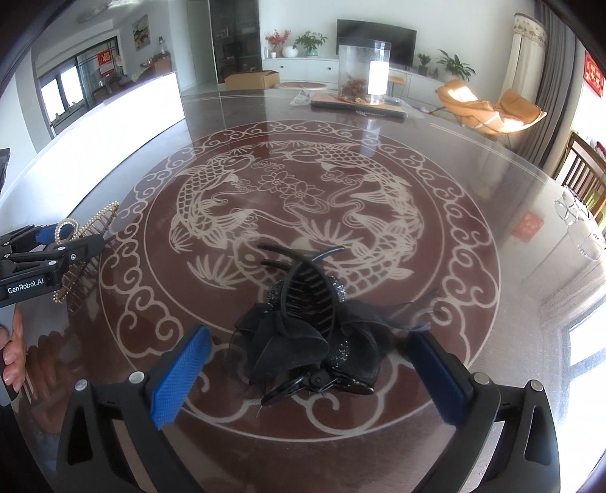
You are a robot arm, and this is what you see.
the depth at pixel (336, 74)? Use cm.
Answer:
Around 198.2 centimetres
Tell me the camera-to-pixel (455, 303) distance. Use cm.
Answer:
Around 12.4 centimetres
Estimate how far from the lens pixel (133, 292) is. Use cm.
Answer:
Around 12.7 centimetres
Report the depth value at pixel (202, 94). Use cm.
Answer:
Around 46.9 centimetres
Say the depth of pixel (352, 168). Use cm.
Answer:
Around 20.6 centimetres
